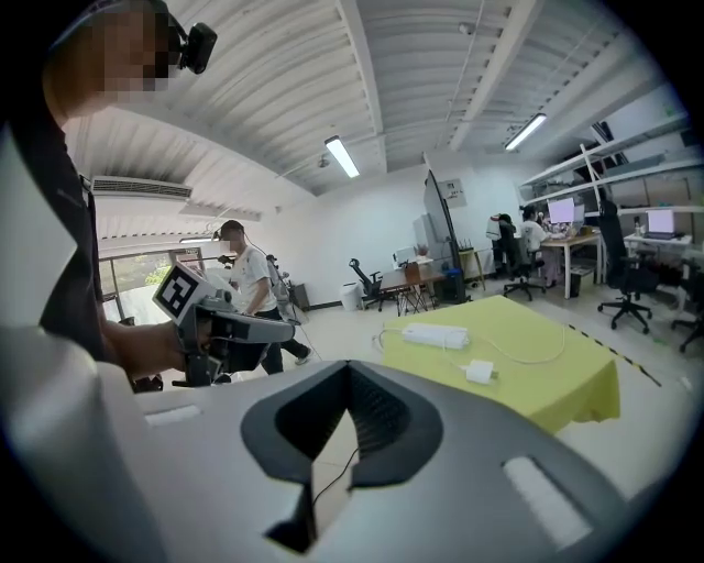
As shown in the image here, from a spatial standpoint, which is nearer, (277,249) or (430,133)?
(430,133)

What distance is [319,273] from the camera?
154.12 inches

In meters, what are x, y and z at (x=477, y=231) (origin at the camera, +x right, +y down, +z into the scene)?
(2.513, -0.966, 2.764)

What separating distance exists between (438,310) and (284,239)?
4.063m

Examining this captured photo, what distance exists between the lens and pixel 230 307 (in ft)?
0.737

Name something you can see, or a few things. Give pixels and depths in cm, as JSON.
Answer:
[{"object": "strip", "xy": [435, 335], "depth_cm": 47.7}]

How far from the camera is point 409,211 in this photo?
3.198 metres

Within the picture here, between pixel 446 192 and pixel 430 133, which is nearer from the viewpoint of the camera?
pixel 430 133

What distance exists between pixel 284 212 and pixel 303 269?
155.1cm

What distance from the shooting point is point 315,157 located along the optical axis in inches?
88.35

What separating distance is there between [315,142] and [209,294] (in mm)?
2750

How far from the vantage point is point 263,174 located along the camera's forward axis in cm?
231.6

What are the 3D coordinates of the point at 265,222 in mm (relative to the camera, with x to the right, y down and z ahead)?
(-2310, -1543, 4043)

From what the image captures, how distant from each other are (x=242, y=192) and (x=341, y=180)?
6.873 ft

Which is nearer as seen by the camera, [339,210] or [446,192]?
[446,192]

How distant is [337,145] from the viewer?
5.619 feet

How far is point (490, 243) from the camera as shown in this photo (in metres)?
2.742

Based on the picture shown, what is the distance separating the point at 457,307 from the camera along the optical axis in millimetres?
688
